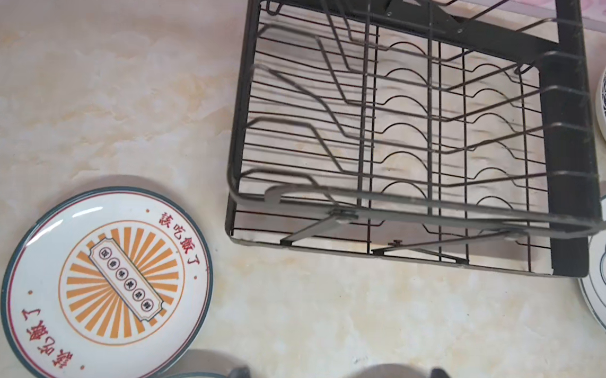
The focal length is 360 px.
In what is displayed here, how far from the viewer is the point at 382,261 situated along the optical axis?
0.419 meters

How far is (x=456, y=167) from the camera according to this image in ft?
1.485

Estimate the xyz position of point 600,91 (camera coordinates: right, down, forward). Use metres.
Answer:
(0.437, -0.134, 0.479)

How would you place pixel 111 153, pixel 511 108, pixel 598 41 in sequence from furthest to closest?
pixel 598 41 > pixel 511 108 > pixel 111 153

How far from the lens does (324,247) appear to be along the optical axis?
1.354 feet

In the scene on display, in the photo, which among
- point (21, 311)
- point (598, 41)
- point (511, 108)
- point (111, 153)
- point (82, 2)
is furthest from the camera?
point (598, 41)

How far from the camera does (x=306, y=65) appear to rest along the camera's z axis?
441 millimetres

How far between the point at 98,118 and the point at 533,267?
1.800 feet

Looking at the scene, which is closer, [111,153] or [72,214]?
[72,214]

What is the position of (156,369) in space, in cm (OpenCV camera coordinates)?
(-13.7, 16.1, 35.4)

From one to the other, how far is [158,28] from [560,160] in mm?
427

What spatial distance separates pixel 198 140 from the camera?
0.413 m

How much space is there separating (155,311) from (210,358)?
0.071 metres

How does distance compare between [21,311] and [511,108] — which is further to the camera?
[511,108]

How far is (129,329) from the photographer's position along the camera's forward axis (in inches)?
14.36

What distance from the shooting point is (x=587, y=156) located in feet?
0.631

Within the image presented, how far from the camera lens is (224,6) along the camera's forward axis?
44.9 centimetres

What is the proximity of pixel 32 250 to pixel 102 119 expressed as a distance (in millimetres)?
136

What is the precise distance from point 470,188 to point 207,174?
0.329 m

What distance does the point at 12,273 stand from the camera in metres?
0.349

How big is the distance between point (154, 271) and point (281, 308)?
0.440 feet

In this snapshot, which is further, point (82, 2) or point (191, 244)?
point (82, 2)

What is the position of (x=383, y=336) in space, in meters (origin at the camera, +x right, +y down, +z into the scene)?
(0.093, 0.159, 0.402)
